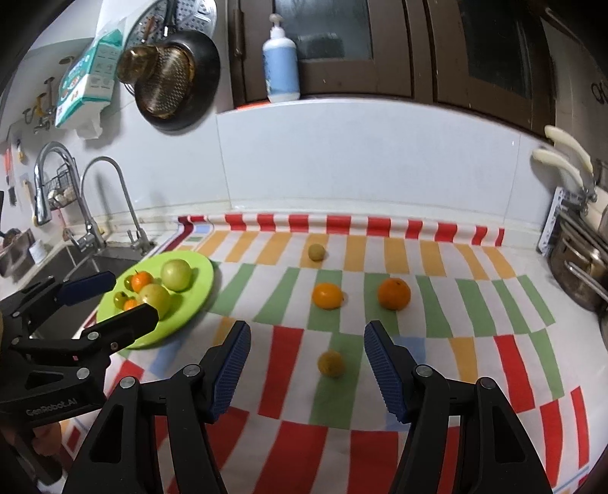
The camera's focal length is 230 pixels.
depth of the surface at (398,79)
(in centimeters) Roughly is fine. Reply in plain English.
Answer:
Somewhere near 32cm.
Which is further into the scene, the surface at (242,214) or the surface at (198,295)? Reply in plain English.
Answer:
That would be the surface at (242,214).
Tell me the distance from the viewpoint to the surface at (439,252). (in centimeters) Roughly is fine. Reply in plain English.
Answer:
Somewhere near 37cm.
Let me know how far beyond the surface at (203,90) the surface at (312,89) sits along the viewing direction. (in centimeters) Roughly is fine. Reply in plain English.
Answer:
Estimated 6cm.
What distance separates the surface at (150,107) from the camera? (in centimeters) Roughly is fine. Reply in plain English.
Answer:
Looks like 32cm.
